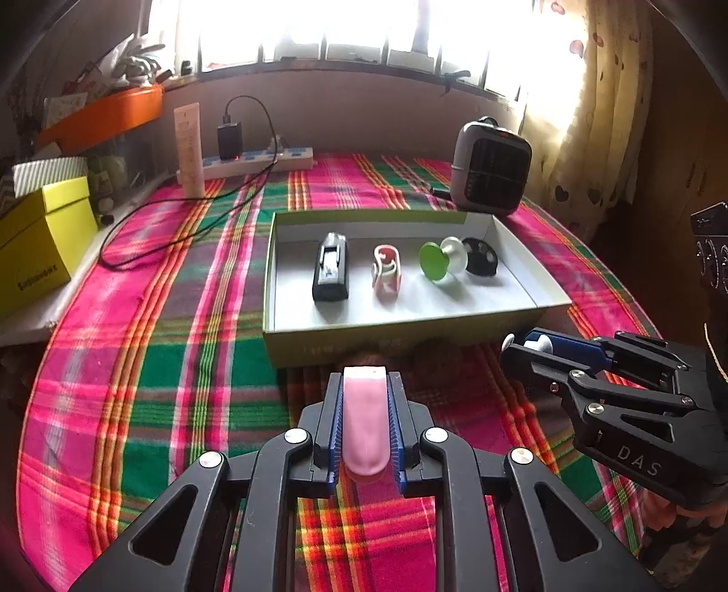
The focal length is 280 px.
distance from the spot at pixel 555,465 to the green-and-white spool located at 439,260 is roughly 18.2 cm
Relative to the camera, the plaid tablecloth located at 150,364 sits at a depth of 15.5 cm.
Along the camera's viewing axis, the spot at pixel 349,234 is 27.0 cm out.
As far as I can tell, the green-and-white spool located at 439,260 is 22.6 cm from the camera.
Between the plaid tablecloth located at 150,364 and the green-sided tray located at 410,339, the distance is 18.1 cm.
The spot at pixel 275,85 lies at roughly 43.3 cm from the camera.
In camera coordinates, the green-sided tray located at 410,339 has a depth of 17.0 cm.
